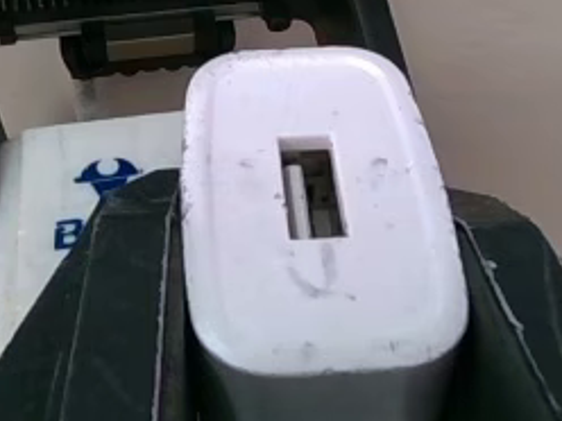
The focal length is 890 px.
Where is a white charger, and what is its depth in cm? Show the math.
Position in the image: (322, 268)
Edges: (193, 327), (464, 307)
Size in pixels = √((464 − 193)² + (327 − 307)²) = 272 px
Actual size ≈ 2.2 cm
Depth = focal length × actual size / size in pixels = 890 × 2.2 / 272 = 7.2 cm
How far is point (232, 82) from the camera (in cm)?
9.0
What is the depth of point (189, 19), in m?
0.18
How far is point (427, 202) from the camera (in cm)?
7.8
